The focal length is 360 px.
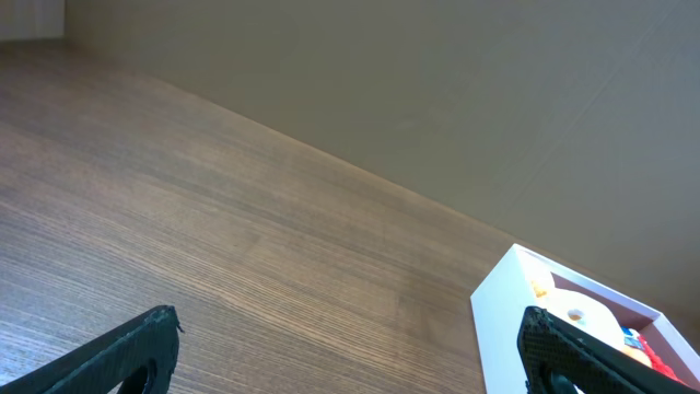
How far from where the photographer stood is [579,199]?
60.1 centimetres

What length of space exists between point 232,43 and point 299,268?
39.5 centimetres

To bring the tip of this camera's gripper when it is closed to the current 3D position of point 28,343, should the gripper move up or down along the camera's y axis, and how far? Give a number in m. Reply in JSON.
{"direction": "down", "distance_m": 0.054}

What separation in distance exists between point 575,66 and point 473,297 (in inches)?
14.37

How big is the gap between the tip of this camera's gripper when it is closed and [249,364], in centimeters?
19.7

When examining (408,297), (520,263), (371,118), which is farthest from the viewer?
(371,118)

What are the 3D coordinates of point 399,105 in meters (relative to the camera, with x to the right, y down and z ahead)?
(0.078, -0.147, 0.568)

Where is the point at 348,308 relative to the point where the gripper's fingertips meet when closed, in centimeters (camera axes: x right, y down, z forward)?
(-0.2, 7.2, 24.5)

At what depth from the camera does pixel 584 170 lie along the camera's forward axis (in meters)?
0.576

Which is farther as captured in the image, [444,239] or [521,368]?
[444,239]

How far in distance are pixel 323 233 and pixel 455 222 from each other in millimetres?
274

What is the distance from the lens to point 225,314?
0.282 m

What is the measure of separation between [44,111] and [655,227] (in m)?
0.911

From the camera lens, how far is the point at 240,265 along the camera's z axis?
0.331 metres

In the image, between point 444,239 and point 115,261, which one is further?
point 444,239

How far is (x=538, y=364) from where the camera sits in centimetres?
8.5

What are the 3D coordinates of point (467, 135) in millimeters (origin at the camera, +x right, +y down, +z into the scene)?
(189, -101, 575)

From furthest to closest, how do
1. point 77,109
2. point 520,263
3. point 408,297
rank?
1. point 77,109
2. point 408,297
3. point 520,263

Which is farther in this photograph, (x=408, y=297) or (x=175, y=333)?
(x=408, y=297)

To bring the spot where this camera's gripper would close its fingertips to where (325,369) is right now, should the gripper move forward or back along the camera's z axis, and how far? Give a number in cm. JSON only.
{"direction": "forward", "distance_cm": 18.2}

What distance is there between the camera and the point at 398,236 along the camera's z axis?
1.593 feet

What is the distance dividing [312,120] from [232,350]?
0.417m

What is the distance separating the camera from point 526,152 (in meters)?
0.575

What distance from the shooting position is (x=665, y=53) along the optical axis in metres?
0.483

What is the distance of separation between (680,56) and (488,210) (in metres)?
0.336

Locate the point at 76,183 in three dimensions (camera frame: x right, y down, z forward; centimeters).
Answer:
(-26.0, -1.3, 33.2)

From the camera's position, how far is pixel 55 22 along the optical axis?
563 millimetres
